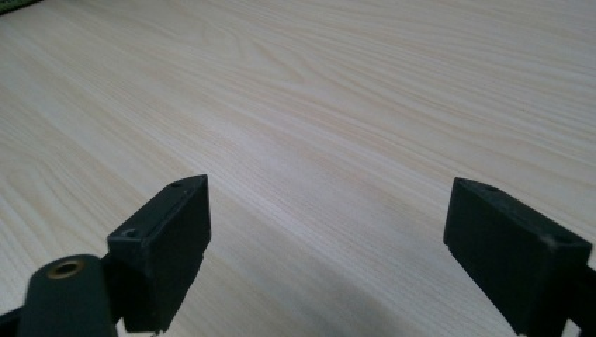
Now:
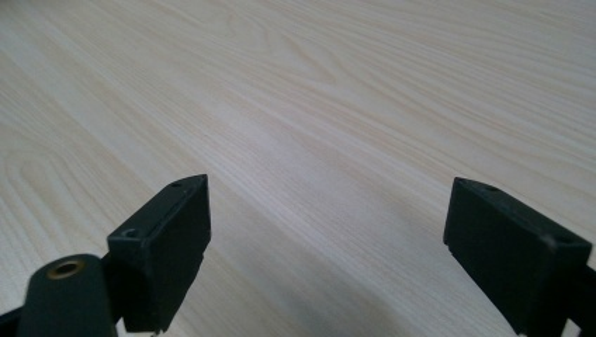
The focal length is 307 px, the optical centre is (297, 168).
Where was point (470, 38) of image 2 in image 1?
[428, 35]
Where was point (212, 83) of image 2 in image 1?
[189, 89]
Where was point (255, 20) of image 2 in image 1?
[228, 30]
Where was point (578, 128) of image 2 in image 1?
[525, 109]
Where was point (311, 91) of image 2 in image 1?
[281, 91]
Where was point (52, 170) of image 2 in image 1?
[38, 176]
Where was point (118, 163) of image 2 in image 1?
[101, 166]
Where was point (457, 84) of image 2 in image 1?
[416, 77]
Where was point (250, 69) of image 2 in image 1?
[224, 74]
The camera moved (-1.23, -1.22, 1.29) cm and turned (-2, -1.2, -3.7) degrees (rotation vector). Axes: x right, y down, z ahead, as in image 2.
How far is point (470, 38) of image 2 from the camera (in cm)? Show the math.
Same point in image 1: (428, 35)
Lens distortion: small
With the camera's turn undone = (428, 35) rotated by (2, 1.2, 3.7) degrees = (447, 30)
Parallax in x = 447 - 470 = -23 px
Pixels from centre = 447 - 297 = 150 px
Depth = (focal length × move right - pixels from centre × move ahead) / parallax = (307 × (-1.23) - 150 × 1.29) / (-23) = (-377.61 - 193.5) / (-23) = -571.11 / (-23) = 24.8 cm
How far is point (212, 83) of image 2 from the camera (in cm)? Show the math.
Same point in image 1: (189, 89)
Lens distortion: small
With the camera's turn undone = (189, 89) rotated by (2, 1.2, 3.7) degrees = (201, 71)
Parallax in y = 71 - 83 = -12 px
Pixels from centre = 71 - 168 = -97 px
Depth = (focal length × move down - pixels from centre × move ahead) / parallax = (307 × (-1.22) - (-97) × 1.29) / (-12) = (-374.54 - (-125.13)) / (-12) = -249.41 / (-12) = 20.8 cm
